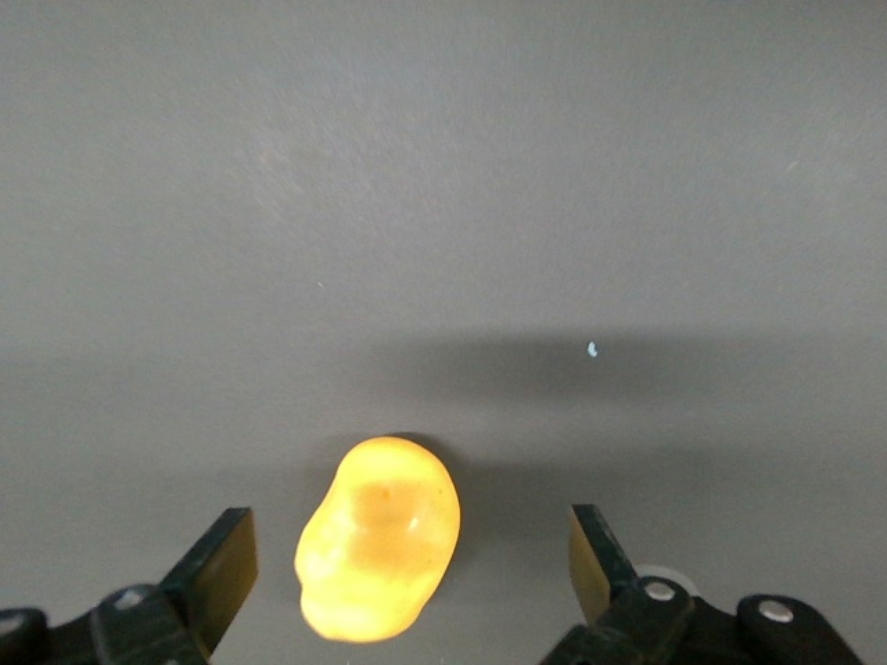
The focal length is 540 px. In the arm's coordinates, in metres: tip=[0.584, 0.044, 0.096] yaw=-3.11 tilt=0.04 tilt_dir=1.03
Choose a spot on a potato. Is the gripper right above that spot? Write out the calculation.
Potato: pixel (379, 538)
Where the gripper would land: (427, 463)
Gap right in the picture ≈ -0.020 m
Gap up in the picture ≈ -0.026 m
Picture right, in the arm's axes = (cos(yaw), sin(yaw)) = (cos(-3.11), sin(-3.11)) = (-1.000, -0.032)
Picture up, in the arm's axes = (-sin(yaw), cos(yaw)) = (0.032, -1.000)
Move = gap right × picture right + gap up × picture up = -0.020 × (-1.000, -0.032) + (-0.026) × (0.032, -1.000) = (0.019, 0.027) m
Target = tip + move = (0.584, 0.044) + (0.019, 0.027) = (0.603, 0.071) m
Length of the move = √(0.019² + 0.027²) = 0.033 m
Lined up (within 0.02 m)? 0.033 ≥ 0.02, so no
